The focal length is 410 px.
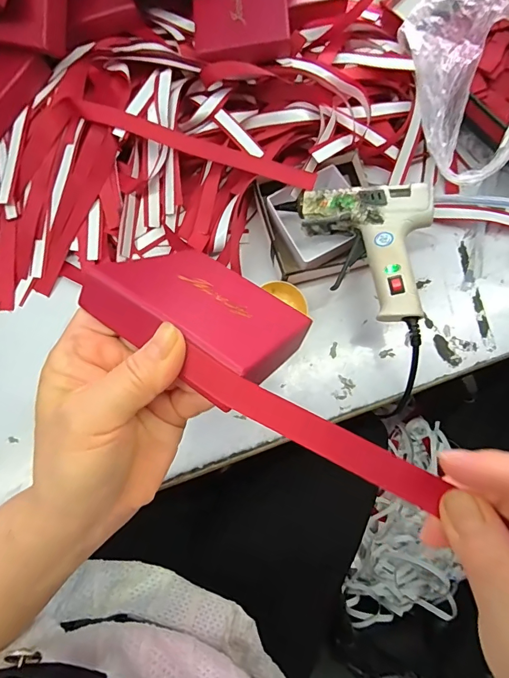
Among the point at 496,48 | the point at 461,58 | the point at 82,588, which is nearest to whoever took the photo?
the point at 461,58

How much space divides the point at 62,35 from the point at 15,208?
162 millimetres

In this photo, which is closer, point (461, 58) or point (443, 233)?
point (461, 58)

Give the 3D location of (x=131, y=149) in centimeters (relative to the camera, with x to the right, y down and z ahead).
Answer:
(-11.6, -17.9, 38.6)

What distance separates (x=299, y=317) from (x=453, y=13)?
0.30 metres

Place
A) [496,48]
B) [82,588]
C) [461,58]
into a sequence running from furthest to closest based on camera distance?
[496,48] > [82,588] > [461,58]

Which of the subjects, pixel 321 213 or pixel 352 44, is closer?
pixel 321 213

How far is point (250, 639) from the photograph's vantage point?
1.143 feet

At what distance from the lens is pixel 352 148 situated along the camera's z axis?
37.6 centimetres

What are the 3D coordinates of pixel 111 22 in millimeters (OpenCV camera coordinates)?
(-138, -306, 394)

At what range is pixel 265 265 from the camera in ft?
1.30

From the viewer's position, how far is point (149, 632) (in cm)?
29.7

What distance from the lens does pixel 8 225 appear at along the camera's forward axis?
0.39 metres

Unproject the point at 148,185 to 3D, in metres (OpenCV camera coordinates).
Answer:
(-0.101, -0.147, 0.392)

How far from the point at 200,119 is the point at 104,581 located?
42.0cm

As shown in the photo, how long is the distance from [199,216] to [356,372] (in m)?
0.21

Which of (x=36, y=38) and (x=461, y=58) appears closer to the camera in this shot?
(x=461, y=58)

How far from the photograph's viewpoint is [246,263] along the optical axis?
0.40 meters

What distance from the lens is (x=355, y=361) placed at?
0.38m

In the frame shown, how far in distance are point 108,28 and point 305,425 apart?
1.432 feet

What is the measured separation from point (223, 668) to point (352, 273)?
1.087ft

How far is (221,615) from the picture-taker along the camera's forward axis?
34.6 centimetres

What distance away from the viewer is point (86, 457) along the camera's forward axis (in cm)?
15.9
